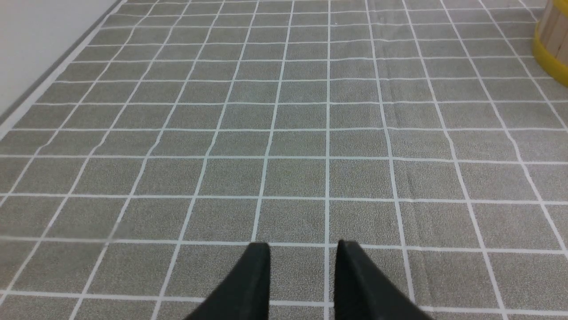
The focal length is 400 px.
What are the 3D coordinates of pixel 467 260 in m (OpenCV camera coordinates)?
(0.110, 0.057, 0.243)

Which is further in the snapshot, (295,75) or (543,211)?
(295,75)

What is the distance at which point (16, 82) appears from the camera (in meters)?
0.408

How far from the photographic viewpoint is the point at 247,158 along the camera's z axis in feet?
1.049

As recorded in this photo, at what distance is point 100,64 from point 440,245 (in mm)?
393

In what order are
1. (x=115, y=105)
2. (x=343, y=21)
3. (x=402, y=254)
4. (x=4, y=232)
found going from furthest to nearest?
(x=343, y=21), (x=115, y=105), (x=4, y=232), (x=402, y=254)

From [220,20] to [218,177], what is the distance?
0.287 m

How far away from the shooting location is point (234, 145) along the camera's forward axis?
1.091 ft

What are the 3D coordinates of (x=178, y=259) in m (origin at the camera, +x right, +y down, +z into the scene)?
(-0.068, 0.059, 0.254)

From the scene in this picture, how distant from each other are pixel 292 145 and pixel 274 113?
4.8 centimetres

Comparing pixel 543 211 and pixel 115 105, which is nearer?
pixel 543 211

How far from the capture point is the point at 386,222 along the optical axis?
0.875 ft

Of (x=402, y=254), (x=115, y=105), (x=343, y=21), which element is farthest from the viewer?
(x=343, y=21)

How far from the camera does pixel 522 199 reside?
27.5 cm

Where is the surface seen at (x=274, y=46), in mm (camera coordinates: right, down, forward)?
(-14, -134, 456)

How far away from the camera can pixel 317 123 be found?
0.348 m

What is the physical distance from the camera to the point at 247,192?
29.2 cm

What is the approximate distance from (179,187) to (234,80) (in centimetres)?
15.0

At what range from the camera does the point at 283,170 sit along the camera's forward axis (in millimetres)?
307

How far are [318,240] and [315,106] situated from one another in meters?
0.149

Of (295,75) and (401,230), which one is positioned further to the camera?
(295,75)

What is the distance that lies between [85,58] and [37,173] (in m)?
0.190

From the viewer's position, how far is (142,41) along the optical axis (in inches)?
18.93
